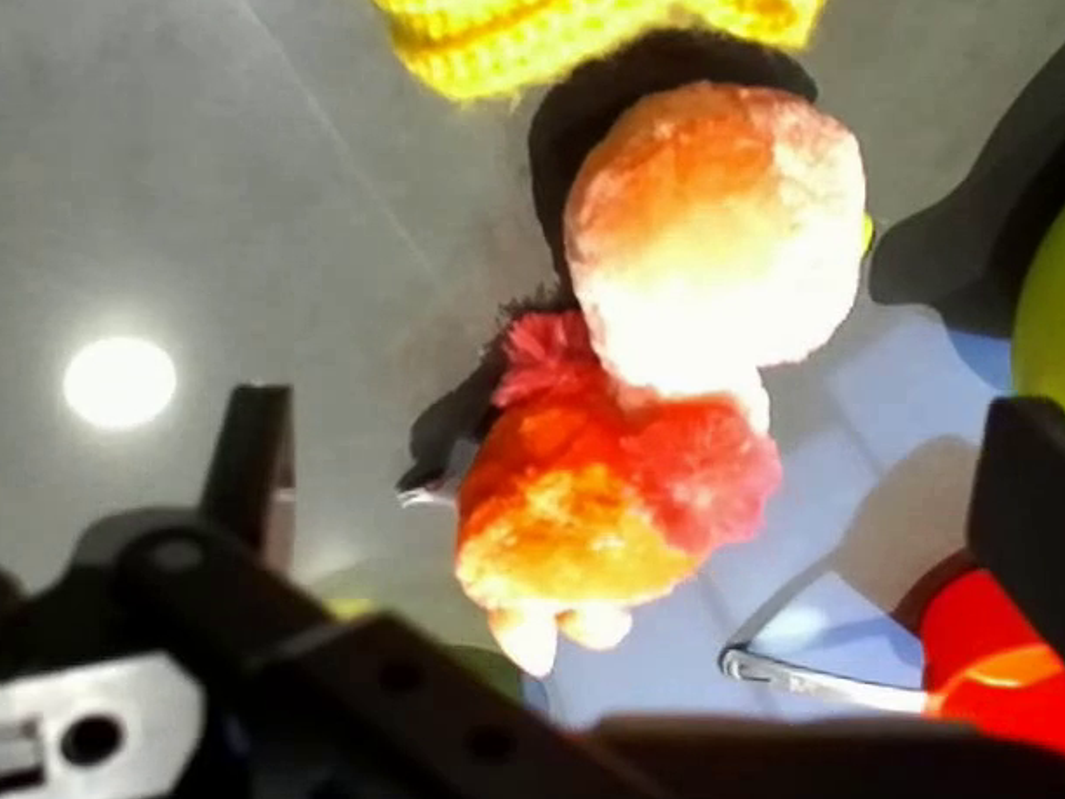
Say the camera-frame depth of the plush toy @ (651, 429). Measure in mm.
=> 367 mm
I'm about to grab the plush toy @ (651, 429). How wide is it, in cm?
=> 8.2 cm
